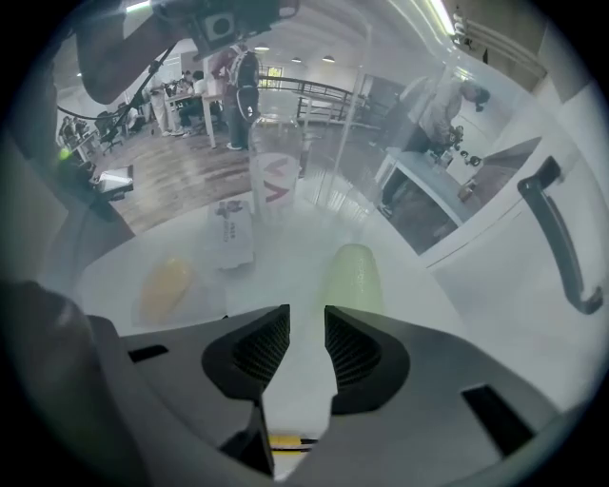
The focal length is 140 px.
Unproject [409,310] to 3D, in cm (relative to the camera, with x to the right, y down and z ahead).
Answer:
(18.4, 12.8, 20.8)

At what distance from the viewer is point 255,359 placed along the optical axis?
62 millimetres

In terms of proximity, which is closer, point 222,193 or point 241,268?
point 241,268

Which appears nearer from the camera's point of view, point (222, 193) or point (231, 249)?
point (231, 249)

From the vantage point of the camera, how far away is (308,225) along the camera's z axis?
27.0 centimetres

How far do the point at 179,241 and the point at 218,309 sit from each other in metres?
0.14

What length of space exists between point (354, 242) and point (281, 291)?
0.17 m

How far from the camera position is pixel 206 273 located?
18.4 centimetres

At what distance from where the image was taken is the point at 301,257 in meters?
0.23

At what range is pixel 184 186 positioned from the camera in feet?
3.91

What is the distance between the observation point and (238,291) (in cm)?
18.2

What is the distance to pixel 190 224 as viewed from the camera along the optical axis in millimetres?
218

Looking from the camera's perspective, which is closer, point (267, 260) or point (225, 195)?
point (267, 260)

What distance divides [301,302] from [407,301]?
19.5cm

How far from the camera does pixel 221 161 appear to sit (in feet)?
4.93

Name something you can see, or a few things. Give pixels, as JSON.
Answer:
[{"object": "clear cup", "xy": [276, 176]}]

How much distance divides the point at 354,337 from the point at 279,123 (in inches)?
8.25

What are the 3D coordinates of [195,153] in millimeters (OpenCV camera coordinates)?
(-1560, -1198, 1544)
